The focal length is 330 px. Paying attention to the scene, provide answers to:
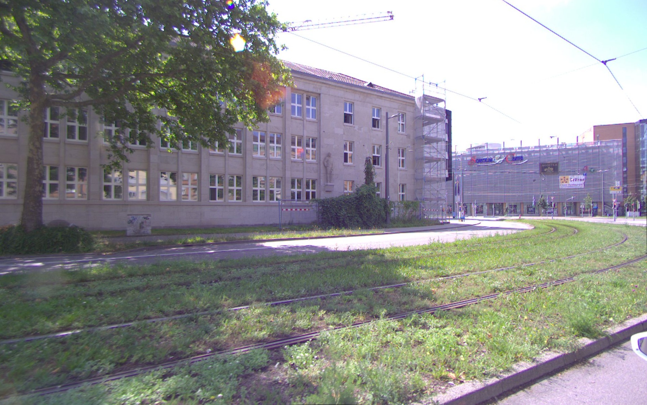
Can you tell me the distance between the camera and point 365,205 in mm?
24392

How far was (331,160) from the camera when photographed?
2940cm

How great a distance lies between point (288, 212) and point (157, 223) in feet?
31.8

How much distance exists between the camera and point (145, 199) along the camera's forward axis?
72.6ft

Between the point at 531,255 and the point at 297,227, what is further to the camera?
the point at 297,227

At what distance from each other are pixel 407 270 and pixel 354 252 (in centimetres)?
341

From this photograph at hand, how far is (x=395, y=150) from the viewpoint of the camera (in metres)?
33.5

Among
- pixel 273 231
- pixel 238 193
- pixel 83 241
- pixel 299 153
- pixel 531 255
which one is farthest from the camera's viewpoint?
pixel 299 153

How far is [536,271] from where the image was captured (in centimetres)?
717

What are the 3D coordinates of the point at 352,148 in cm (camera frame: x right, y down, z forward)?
(249, -501, 3088)

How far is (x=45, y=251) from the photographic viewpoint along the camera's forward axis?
38.0ft

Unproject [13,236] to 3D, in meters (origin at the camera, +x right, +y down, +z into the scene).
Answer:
(-10.83, 1.04, 11.49)

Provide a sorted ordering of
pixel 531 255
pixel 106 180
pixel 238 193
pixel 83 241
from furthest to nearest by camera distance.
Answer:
pixel 238 193 → pixel 106 180 → pixel 83 241 → pixel 531 255

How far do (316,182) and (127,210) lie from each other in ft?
47.2

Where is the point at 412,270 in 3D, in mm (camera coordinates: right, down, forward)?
(1835, 1331, 7052)

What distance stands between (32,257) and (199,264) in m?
6.71

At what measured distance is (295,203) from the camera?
2762 centimetres

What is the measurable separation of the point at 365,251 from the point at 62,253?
10.6m

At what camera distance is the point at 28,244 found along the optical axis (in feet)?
37.9

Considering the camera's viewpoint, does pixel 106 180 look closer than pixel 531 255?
No

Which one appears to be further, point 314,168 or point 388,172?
point 388,172

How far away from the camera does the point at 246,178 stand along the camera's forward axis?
2576 cm

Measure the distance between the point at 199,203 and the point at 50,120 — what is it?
32.0ft
